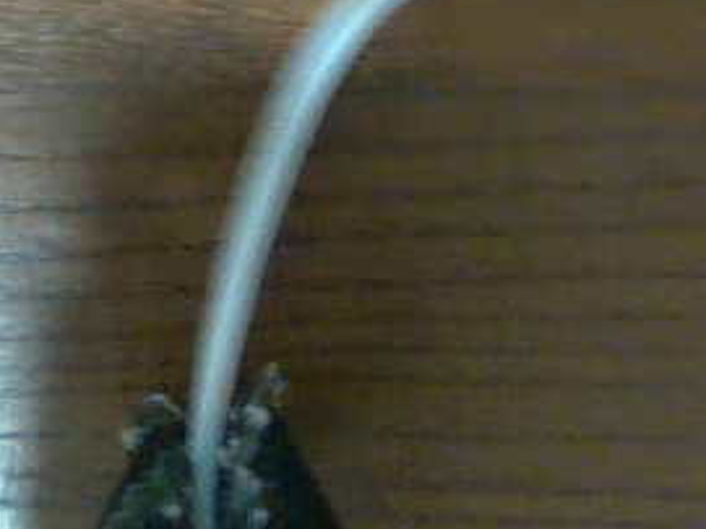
Has the spot at pixel <89, 238> got more than 13 cm of space between it and the camera? Reply YES or NO. NO.
Has the spot at pixel <608, 194> got more than 5 cm of space between it and the camera? Reply YES or NO. YES.
Has the spot at pixel <418, 214> got more than 7 cm of space between it and the camera? Reply YES or NO. YES.
Has the spot at pixel <40, 426> got more than 4 cm of space between it and the camera? Reply YES or NO. YES.
Has the spot at pixel <623, 178> got more than 16 cm of space between it and the camera? Reply YES or NO. NO.
Has the spot at pixel <561, 3> got more than 20 cm of space between it and the camera? Reply YES or NO. NO.
What's the distance from my viewpoint to the spot at pixel <527, 337>, in centimeters? No need to be exact. 10
